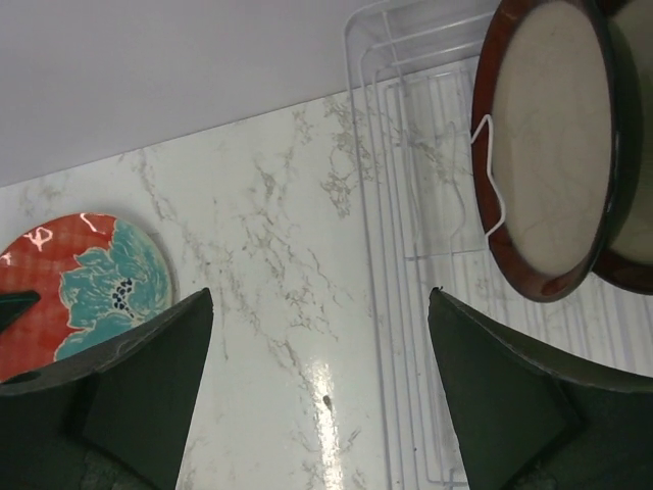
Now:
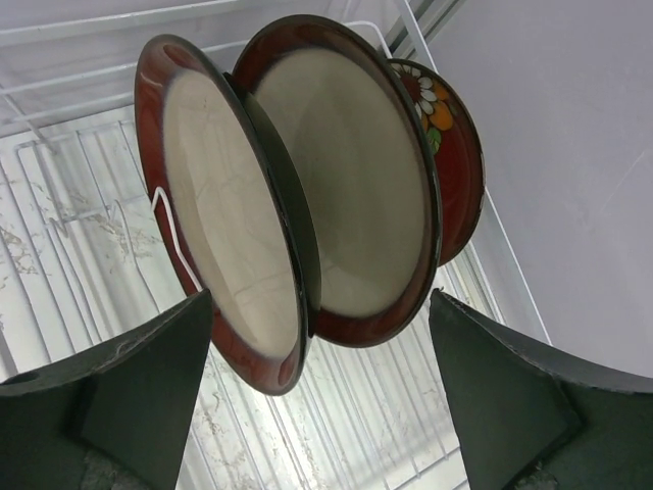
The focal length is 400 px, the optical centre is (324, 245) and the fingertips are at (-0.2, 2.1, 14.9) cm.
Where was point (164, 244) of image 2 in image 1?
[473, 175]
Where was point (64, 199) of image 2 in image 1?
[405, 130]
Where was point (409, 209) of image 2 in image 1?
out of view
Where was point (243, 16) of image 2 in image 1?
out of view
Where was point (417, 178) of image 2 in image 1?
out of view
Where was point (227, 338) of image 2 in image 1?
[510, 257]
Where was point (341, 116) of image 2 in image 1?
out of view
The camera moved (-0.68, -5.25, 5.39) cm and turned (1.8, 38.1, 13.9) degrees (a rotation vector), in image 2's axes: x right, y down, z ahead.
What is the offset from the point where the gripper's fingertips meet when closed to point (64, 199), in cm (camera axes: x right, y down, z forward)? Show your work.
Same point in image 1: (405, 130)
Lens distortion: small
Corrected for the turn = (405, 130) rotated by (-1.8, -38.1, -13.9) degrees = (92, 149)
Parallax in y = 149 − 199 = -50 px
Pixels from centre = 149 − 245 = -96 px
Depth = (focal length × move down − pixels from centre × move ahead) ÷ parallax = (400 × (-5.25) − (-96) × 5.39) ÷ (-50) = (-2100 − (-517.44)) ÷ (-50) = -1582.56 ÷ (-50) = 31.7 cm
Right of the camera ≈ -20.9 cm
Down from the camera ≈ -3.7 cm
From the fingertips = (right, down, depth) − fingertips = (-20.9, -3.7, 31.7) − (-0.2, 2.1, 14.9) = (-20.7, -5.8, 16.8) cm
Would closing now pinch that exact spot? no
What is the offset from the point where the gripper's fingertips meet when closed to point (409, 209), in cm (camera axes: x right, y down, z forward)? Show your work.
Same point in image 1: out of view, so can't triangulate
Estimated depth ≈ 20.0 cm
Right of the camera = (x − centre x) × depth ÷ focal length = (409 − 324) × 20.0 ÷ 400 = 4.2 cm
Down from the camera = (y − centre y) × depth ÷ focal length = (209 − 245) × 20.0 ÷ 400 = -1.8 cm
From the fingertips = (right, down, depth) − fingertips = (4.2, -1.8, 20.0) − (-0.2, 2.1, 14.9) = (4.4, -3.9, 5.1) cm
Would closing now pinch that exact spot? no
